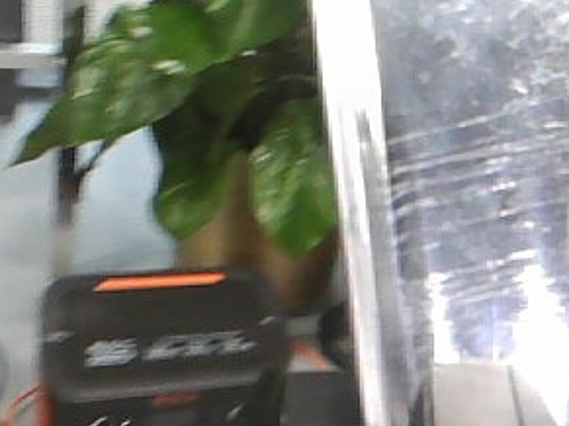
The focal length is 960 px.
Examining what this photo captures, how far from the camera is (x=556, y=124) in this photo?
6.07 inches

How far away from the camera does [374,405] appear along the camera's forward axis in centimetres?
10.5

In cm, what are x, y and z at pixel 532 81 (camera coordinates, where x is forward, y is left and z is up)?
(15.5, -4.1, 2.2)

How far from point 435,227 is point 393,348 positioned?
3.1 centimetres

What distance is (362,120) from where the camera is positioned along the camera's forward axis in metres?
0.15

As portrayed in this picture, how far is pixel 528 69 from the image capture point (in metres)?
0.15

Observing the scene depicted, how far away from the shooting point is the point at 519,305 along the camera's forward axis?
147mm

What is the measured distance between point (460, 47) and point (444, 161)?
19 millimetres

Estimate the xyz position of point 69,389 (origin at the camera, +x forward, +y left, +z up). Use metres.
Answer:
(1.163, 0.245, -0.203)

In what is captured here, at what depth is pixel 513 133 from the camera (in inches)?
6.02

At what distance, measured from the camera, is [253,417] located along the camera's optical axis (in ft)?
0.34

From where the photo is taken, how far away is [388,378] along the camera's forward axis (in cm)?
11.2

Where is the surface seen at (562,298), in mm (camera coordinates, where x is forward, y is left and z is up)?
(148, -43, -13)

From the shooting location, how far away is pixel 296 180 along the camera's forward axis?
112.3cm
